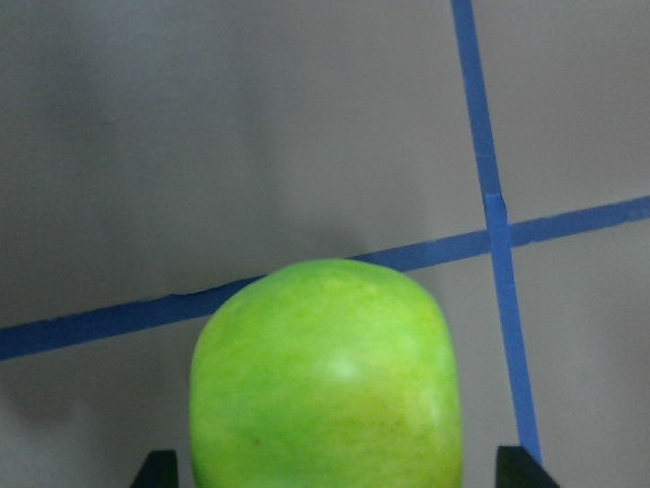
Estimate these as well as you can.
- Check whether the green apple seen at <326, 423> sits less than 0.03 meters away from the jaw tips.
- No
